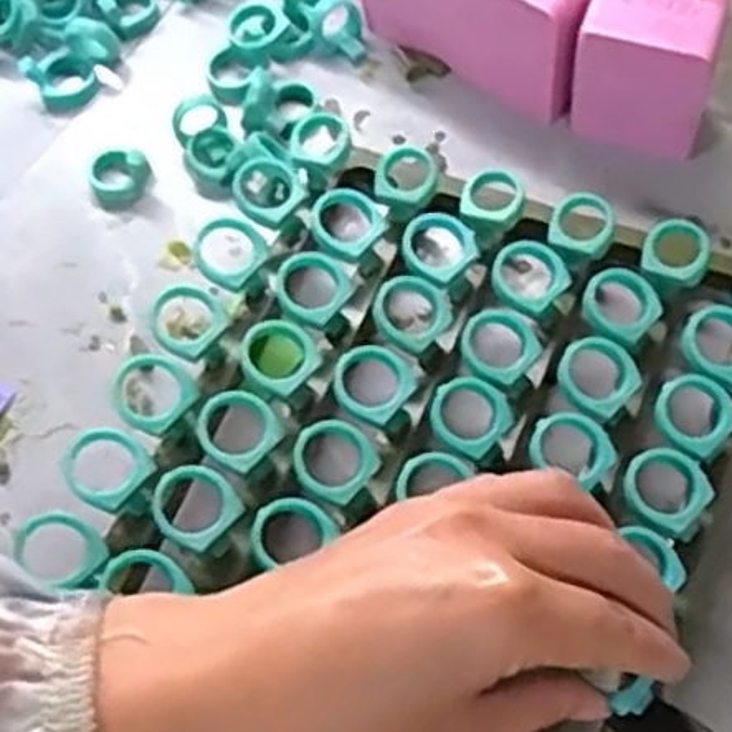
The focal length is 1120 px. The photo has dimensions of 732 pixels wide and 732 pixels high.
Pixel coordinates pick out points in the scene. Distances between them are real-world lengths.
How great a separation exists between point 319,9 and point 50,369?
0.697 ft

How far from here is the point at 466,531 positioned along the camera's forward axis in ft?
0.959

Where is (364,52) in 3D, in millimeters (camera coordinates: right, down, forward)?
(0, -149, 539)

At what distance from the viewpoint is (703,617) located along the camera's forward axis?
40.4cm

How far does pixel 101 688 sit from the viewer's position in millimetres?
272

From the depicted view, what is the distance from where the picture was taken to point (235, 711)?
0.274 meters

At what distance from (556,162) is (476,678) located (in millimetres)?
282

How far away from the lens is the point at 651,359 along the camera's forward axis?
1.408 feet

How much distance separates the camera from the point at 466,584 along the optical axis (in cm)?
27.8

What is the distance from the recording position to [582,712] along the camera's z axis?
1.082ft

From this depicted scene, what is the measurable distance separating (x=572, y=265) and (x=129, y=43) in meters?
0.252

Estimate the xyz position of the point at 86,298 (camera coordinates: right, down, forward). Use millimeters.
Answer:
(-120, -29, 490)

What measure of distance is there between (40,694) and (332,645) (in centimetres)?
7.0

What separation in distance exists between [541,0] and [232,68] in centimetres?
15.7

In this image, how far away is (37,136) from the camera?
544mm

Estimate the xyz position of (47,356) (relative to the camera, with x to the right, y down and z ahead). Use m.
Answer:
(-0.134, -0.004, 0.480)

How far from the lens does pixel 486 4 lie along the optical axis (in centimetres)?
47.2
